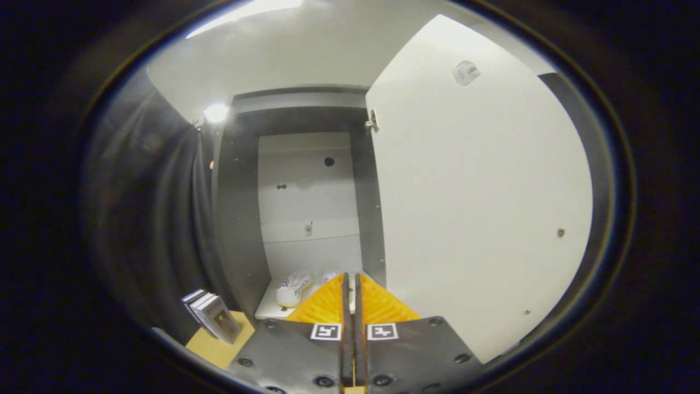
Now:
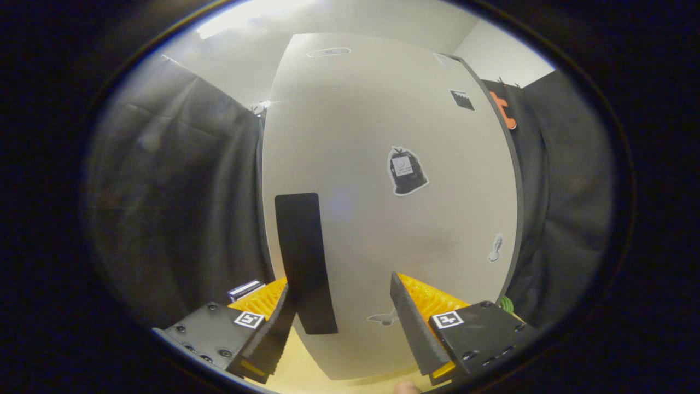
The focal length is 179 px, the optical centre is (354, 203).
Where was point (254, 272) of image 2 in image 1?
[198, 282]
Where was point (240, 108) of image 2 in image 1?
[183, 122]
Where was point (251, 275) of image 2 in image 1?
[195, 285]
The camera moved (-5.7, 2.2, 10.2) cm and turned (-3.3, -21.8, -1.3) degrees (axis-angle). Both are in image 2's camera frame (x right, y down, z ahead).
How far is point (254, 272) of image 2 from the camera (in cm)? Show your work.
Same point in image 1: (198, 282)
Lens distortion: too large to triangulate
Estimated depth ≈ 76.8 cm
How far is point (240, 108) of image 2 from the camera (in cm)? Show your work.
Same point in image 1: (183, 122)
Lens distortion: too large to triangulate
Estimated depth ≈ 69.2 cm
